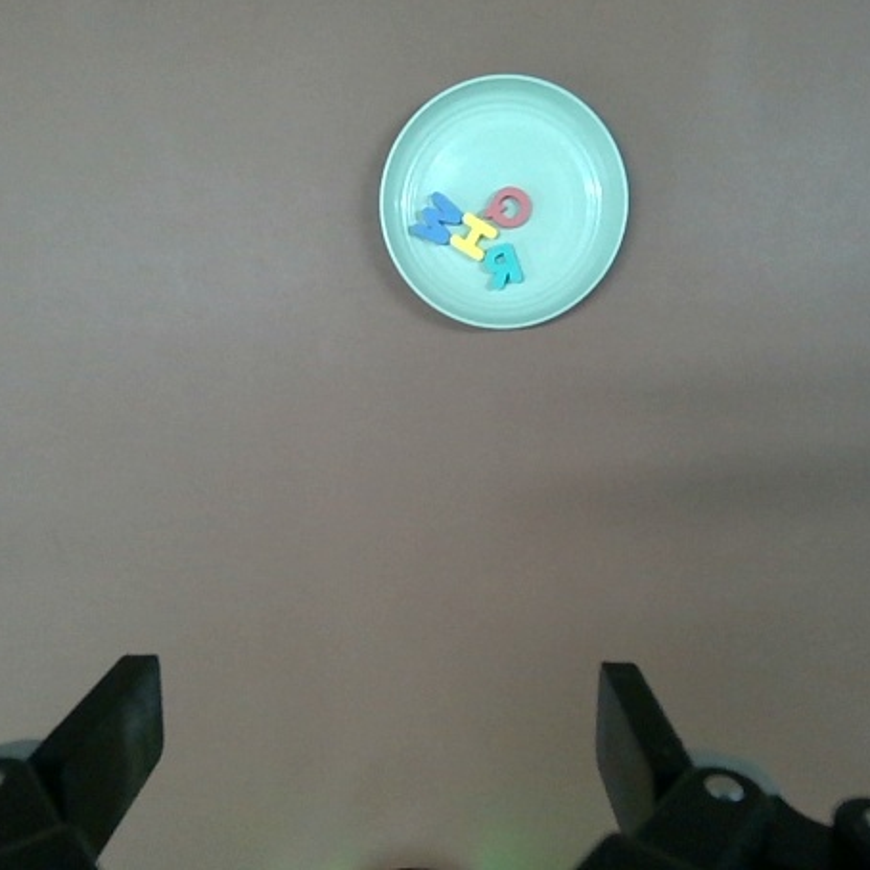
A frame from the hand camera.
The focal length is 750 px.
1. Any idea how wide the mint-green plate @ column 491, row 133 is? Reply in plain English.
Close to 7.8 in.
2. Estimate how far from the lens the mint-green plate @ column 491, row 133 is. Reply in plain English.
Depth: 23.8 in.
